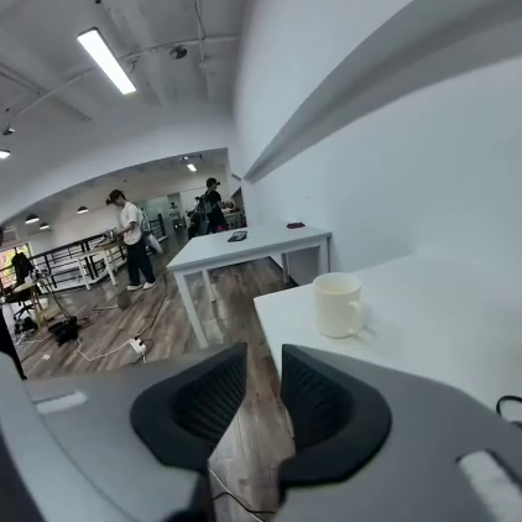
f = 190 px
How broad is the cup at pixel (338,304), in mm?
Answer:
75 millimetres wide.
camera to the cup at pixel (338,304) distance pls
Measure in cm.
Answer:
Estimated at 28.1 centimetres.
